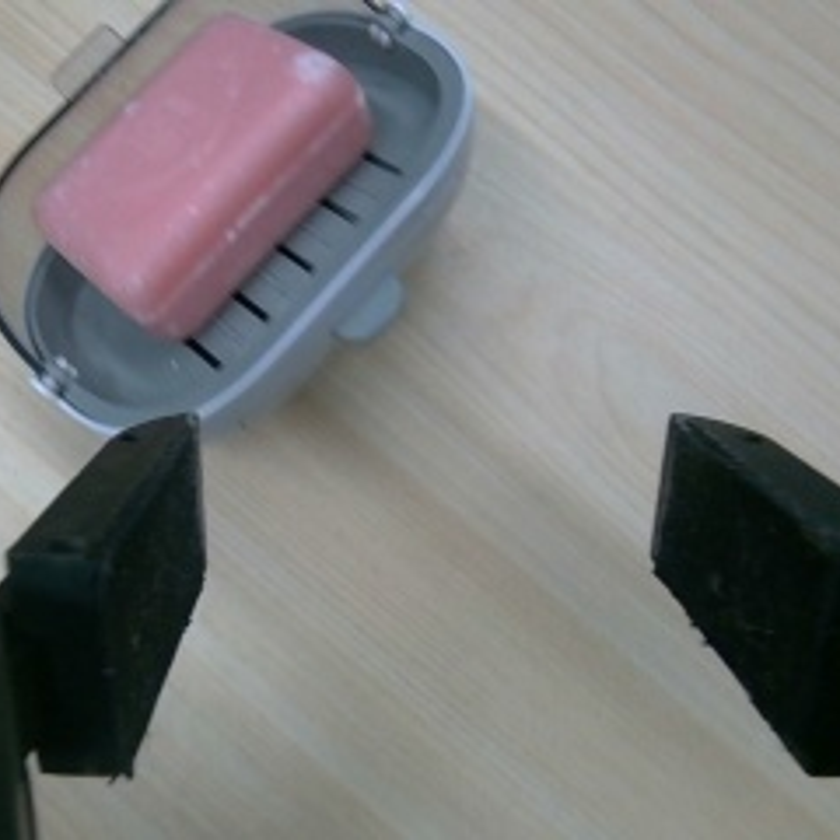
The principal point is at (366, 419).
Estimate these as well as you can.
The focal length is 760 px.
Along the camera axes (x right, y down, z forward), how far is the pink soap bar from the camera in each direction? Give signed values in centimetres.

(-4.1, -5.5, 17.6)

